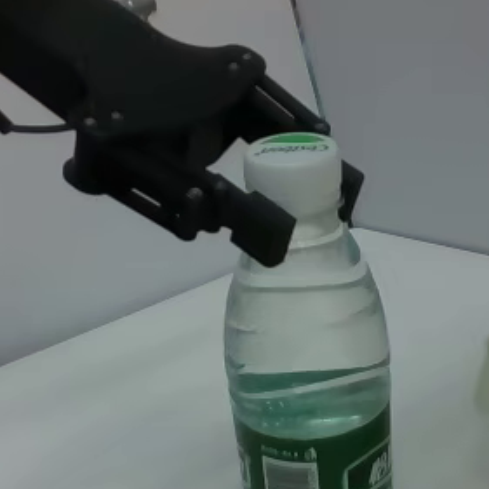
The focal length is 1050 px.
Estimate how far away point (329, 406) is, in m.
0.392
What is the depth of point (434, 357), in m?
0.642
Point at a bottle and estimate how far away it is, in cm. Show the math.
Position in the image: (305, 319)
Edges: (229, 375), (389, 370)
Span in the image = √((389 - 229)² + (375 - 370)²) = 160 px
True span ≈ 6.1 cm
Depth = focal length × true span / span in the image = 1050 × 6.1 / 160 = 40.0 cm
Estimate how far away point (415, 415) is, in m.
0.576
